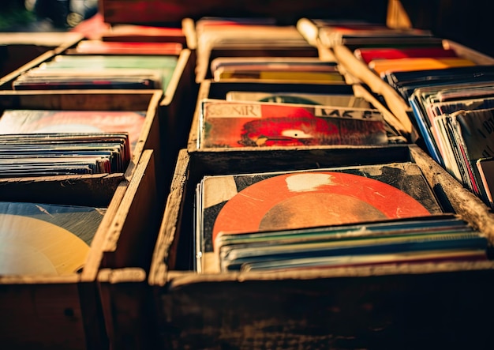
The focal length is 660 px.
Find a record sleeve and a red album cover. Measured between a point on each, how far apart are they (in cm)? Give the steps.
Record sleeve: at (310, 201), depth ≈ 89.2 cm
Red album cover: at (286, 125), depth ≈ 111.1 cm
Offset in the image plane ≈ 12.0 cm
Depth offset = 111.1 − 89.2 = 21.9 cm
Straight-line distance = √(offset in the image plane² + depth offset²) = √(12.0² + 21.9²) = 25.0 cm
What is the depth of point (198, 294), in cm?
72.0
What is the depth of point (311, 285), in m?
0.718
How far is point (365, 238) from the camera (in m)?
0.762
